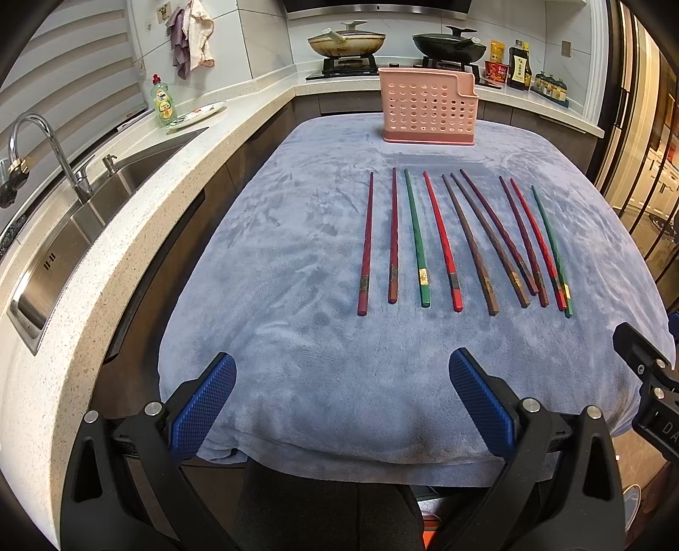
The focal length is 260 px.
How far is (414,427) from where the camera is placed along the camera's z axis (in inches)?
6.24

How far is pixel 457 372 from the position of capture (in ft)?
0.338

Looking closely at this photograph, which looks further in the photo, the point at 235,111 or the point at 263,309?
the point at 235,111

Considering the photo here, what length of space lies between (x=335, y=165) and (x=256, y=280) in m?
0.240

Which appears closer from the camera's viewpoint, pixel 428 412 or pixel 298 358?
pixel 428 412

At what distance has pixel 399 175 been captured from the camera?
1.182ft

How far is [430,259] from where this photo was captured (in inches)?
9.95

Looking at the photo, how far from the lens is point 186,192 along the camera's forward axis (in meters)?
0.316

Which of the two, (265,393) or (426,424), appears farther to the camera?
(265,393)

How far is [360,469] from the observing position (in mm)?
165

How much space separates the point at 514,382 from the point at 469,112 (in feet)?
1.485

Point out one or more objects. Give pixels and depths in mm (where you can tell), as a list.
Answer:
- pink basket (429, 110): 381 mm
- sink (77, 237)
- blue-grey cloth (297, 263): 270 mm

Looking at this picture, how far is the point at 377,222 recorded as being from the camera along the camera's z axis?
297mm

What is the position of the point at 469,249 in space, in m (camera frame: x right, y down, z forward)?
(0.138, -0.028, 0.255)

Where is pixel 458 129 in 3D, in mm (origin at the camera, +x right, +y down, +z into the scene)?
(223, -276, 403)

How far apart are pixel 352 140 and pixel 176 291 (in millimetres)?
415

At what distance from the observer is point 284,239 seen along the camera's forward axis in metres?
0.294

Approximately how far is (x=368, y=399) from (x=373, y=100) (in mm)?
889
